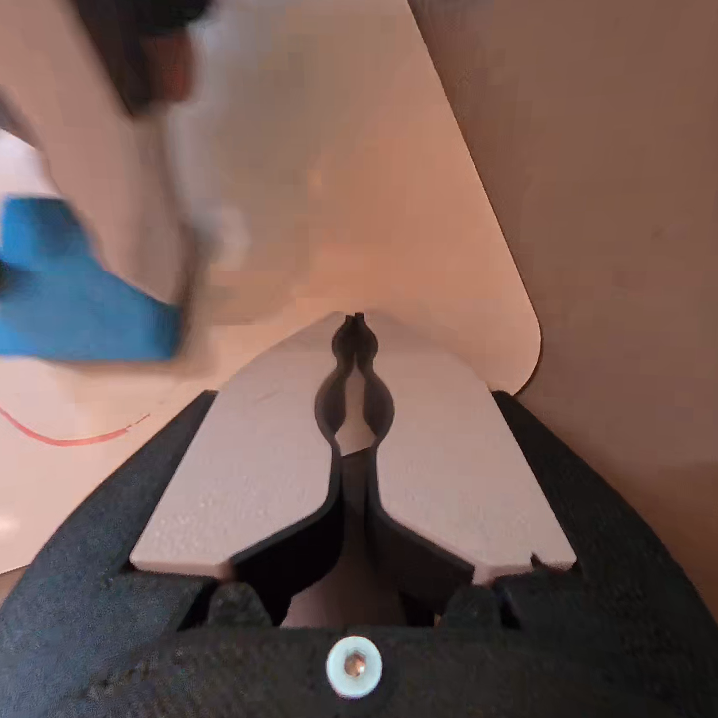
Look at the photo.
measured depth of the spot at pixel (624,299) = 5.7 inches
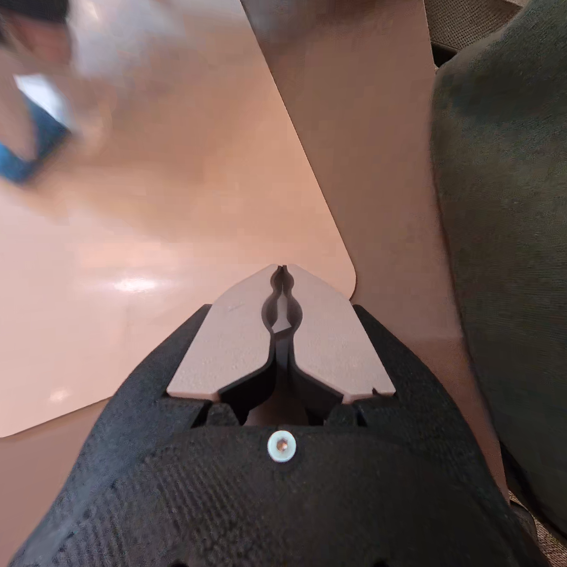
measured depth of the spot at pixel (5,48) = 4.2 inches
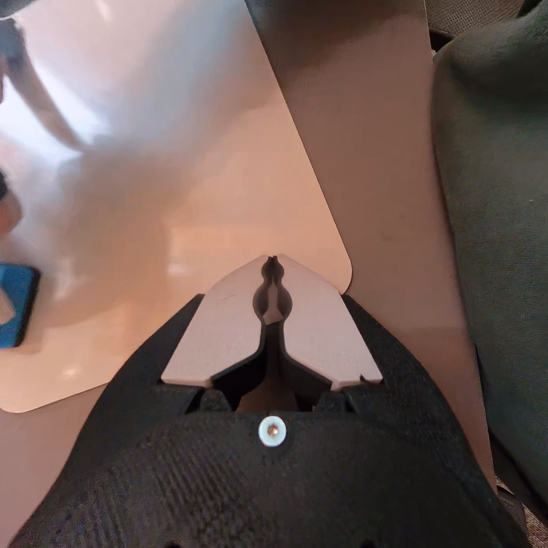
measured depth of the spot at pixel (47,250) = 5.9 inches
